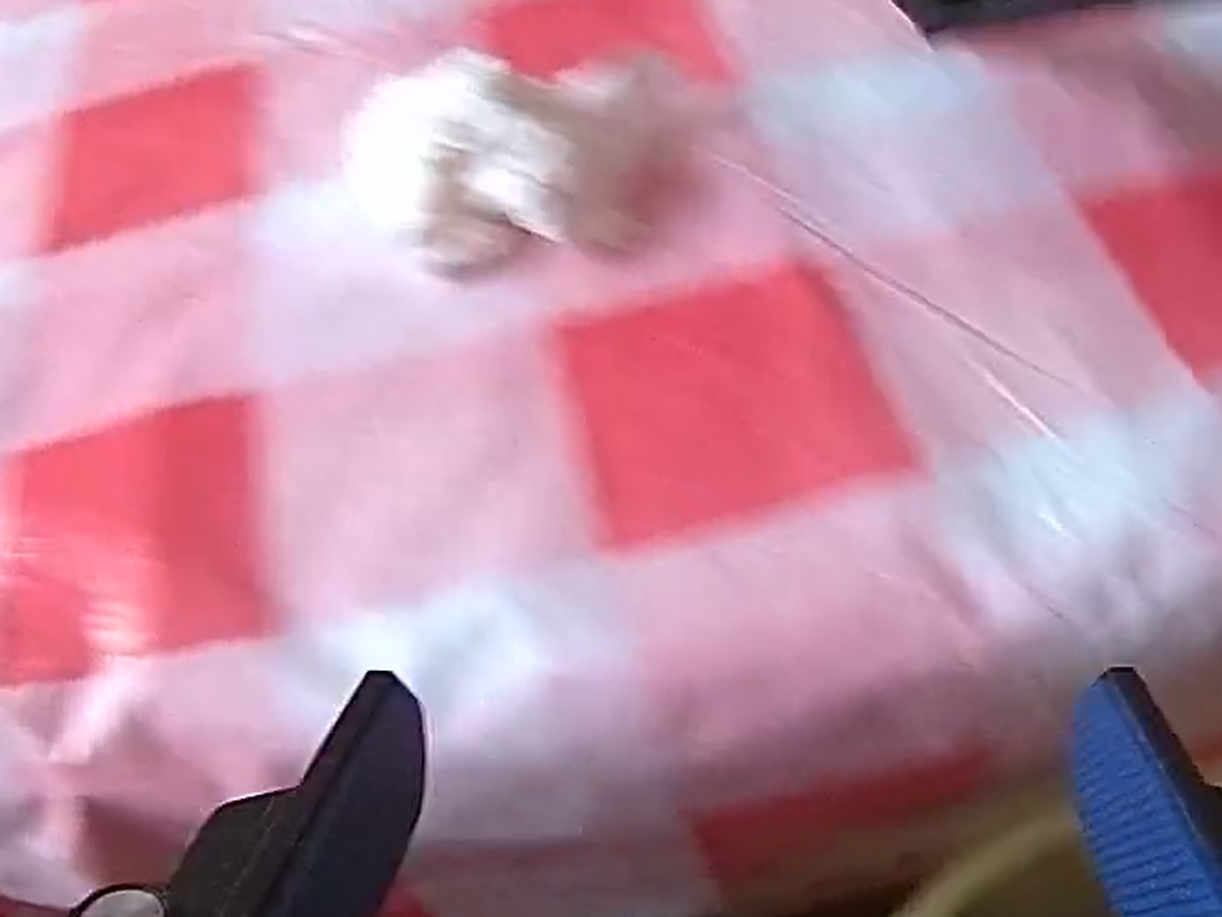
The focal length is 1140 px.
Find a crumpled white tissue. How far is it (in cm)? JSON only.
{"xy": [508, 149], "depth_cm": 21.6}
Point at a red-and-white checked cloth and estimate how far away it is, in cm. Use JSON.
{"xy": [711, 399], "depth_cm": 20.4}
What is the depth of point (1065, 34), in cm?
26.7
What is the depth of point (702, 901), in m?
0.23
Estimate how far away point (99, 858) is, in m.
0.17
